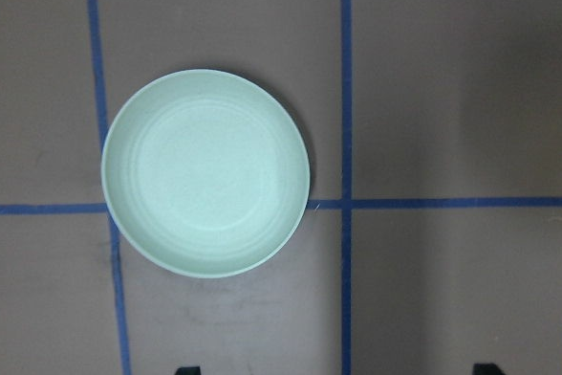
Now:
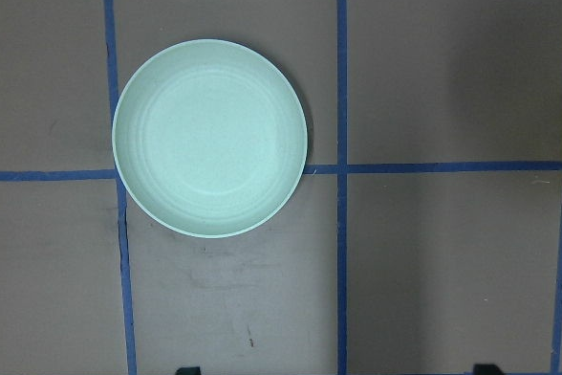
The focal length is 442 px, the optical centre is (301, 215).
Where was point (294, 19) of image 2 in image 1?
[296, 44]
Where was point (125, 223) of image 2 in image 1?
[118, 259]
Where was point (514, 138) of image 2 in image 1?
[530, 172]
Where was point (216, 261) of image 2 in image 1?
[214, 298]
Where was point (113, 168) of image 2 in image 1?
[104, 202]
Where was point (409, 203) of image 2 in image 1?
[417, 239]
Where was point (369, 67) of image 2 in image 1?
[376, 96]
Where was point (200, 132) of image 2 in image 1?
[195, 165]
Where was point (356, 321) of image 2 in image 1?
[359, 359]
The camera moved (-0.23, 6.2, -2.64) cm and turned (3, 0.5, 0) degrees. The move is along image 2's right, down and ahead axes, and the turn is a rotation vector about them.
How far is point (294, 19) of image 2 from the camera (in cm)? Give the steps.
In image 1: (296, 44)
Lens distortion: small
Corrected for the turn = (296, 44) rotated by (-3, -0.5, 0) degrees = (292, 70)
Disparity in y = 70 - 19 = 51 px
Pixels from centre = 70 - 215 = -145 px
Depth = (focal length * move down - pixels from centre * move ahead) / disparity = (442 * 6.2 - (-145) * (-2.64)) / 51 = (2740.4 - 382.8) / 51 = 2357.6 / 51 = 46.2 cm
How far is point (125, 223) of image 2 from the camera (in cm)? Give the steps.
In image 1: (118, 259)
Lens distortion: small
Corrected for the turn = (118, 259) rotated by (-3, -0.5, 0) degrees = (112, 283)
Disparity in y = 283 - 223 = 60 px
Pixels from centre = 283 - 215 = 68 px
Depth = (focal length * move down - pixels from centre * move ahead) / disparity = (442 * 6.2 - 68 * (-2.64)) / 60 = (2740.4 - (-179.52)) / 60 = 2919.92 / 60 = 48.7 cm
